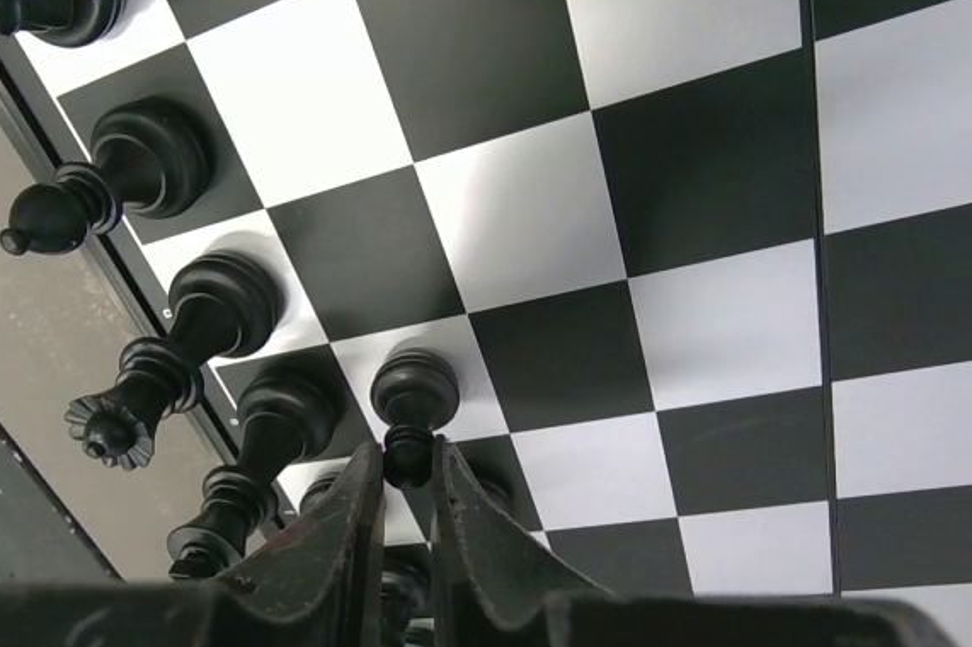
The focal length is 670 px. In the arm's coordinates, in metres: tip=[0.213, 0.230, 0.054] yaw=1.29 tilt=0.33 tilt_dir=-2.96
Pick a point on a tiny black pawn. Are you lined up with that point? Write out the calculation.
Tiny black pawn: pixel (414, 392)
Going straight down, the gripper lands at: (410, 455)
Gap right in the picture ≈ -0.001 m
Gap up in the picture ≈ 0.009 m
Picture right, in the arm's axes = (cos(yaw), sin(yaw)) = (cos(1.29), sin(1.29)) = (0.277, 0.961)
Picture up, in the arm's axes = (-sin(yaw), cos(yaw)) = (-0.961, 0.277)
Move = gap right * picture right + gap up * picture up = -0.001 * (0.277, 0.961) + 0.009 * (-0.961, 0.277) = (-0.009, 0.002) m
Target = tip + move = (0.213, 0.230) + (-0.009, 0.002) = (0.204, 0.232) m
Distance to move = sqrt((-0.009)^2 + 0.002^2) = 0.009 m
Lined up (within 0.02 m)? 0.009 < 0.02, so yes
